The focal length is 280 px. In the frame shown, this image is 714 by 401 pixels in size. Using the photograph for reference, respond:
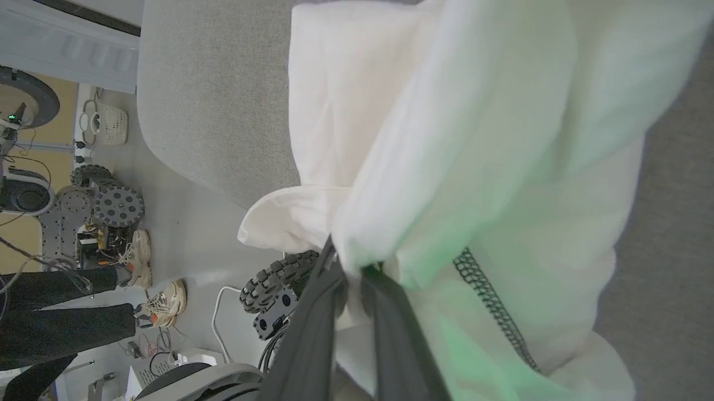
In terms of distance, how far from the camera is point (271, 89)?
0.233 meters

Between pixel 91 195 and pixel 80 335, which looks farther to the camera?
pixel 91 195

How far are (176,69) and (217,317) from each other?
91.8 cm

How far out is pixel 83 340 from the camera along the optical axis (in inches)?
34.03

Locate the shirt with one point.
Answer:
(474, 140)

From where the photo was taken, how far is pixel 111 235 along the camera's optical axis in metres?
1.254

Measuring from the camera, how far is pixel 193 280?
1070mm

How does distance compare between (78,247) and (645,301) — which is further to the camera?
(78,247)

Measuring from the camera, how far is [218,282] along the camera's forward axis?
0.973 meters

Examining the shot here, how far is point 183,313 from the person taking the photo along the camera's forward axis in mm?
1123

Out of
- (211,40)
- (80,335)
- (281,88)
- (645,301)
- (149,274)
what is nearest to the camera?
(645,301)

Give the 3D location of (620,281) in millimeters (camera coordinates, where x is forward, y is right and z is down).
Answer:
(125, 125, 39)

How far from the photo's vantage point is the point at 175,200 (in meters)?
1.144

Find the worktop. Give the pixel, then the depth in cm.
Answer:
(212, 112), 29.9 cm

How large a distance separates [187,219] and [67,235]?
77.7cm

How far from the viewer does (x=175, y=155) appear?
385 millimetres

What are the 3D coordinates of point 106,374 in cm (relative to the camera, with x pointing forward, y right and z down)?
(153.8, -146.6, 103.1)

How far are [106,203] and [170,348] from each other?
701mm

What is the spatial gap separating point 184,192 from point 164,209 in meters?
0.192
